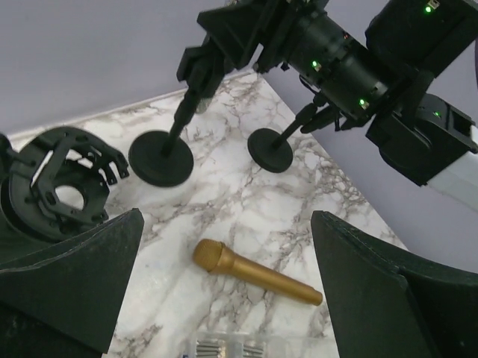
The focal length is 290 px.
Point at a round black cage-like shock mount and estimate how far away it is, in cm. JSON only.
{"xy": [33, 212], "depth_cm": 21.9}
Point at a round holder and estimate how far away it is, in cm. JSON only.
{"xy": [161, 171], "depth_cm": 47.6}
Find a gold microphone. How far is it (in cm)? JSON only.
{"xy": [211, 255], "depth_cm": 41.6}
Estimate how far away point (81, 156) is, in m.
0.28
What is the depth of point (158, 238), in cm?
43.7
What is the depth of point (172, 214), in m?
0.47
